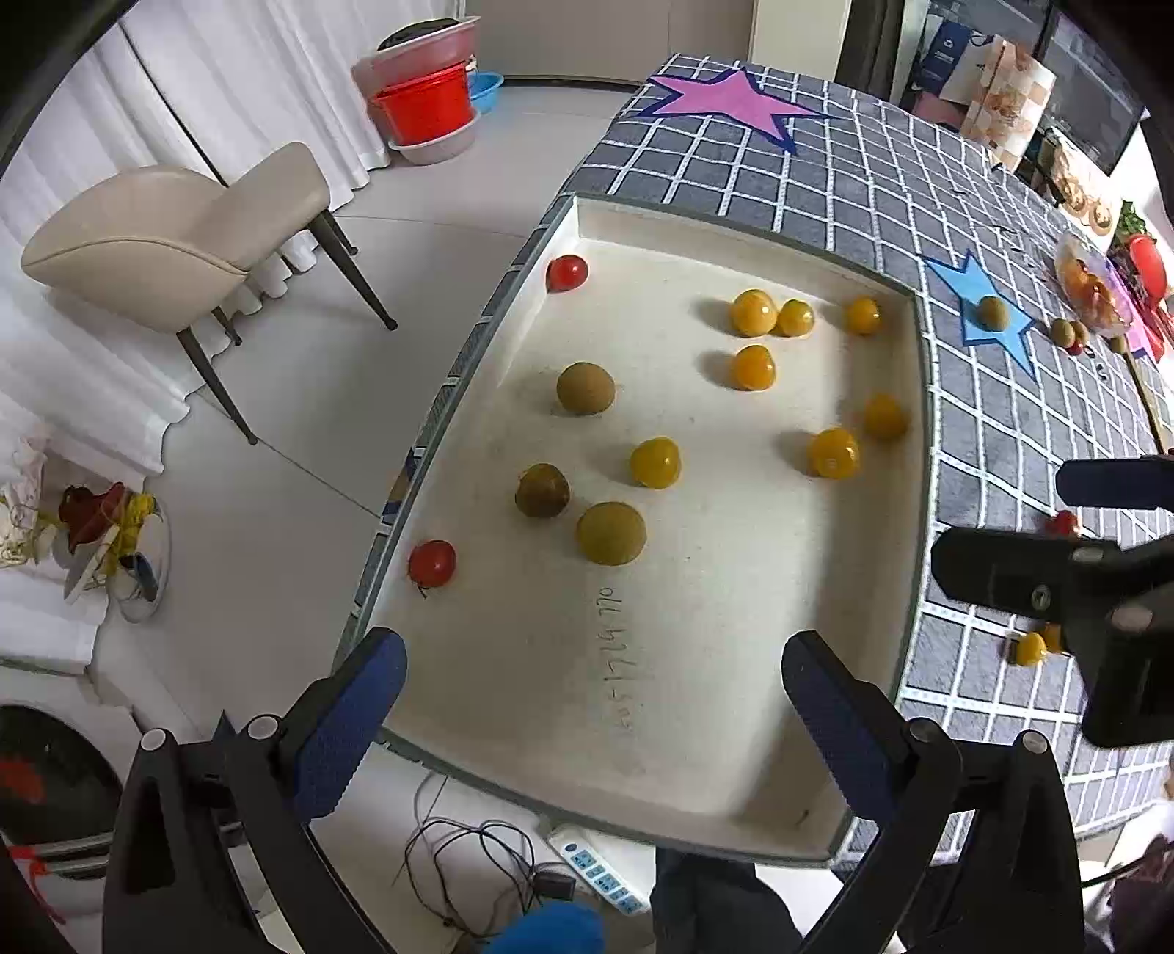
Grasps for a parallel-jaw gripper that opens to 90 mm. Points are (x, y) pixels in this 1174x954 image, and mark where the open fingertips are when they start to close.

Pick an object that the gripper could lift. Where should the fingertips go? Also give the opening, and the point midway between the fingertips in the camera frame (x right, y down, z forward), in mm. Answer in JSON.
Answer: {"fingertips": [[538, 404], [635, 392]], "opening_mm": 45, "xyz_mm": [-3, -48, 205]}

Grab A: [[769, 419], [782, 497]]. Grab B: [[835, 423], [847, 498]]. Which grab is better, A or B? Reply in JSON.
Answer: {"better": "B", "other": "misses"}

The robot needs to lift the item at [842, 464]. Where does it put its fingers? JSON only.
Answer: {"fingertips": [[795, 425], [858, 498]]}

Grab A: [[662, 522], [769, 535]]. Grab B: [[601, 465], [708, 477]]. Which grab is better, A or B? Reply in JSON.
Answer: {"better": "B", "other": "misses"}

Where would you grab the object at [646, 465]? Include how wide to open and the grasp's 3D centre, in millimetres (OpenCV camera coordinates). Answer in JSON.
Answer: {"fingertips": [[606, 459], [704, 481]], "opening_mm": 44, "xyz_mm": [27, -13, 194]}

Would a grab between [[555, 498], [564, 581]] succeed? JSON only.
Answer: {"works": false, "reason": "slips"}

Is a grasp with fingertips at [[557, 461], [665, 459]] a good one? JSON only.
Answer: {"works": false, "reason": "misses"}

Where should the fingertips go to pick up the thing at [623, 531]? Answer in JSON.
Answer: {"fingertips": [[554, 539], [668, 538]]}

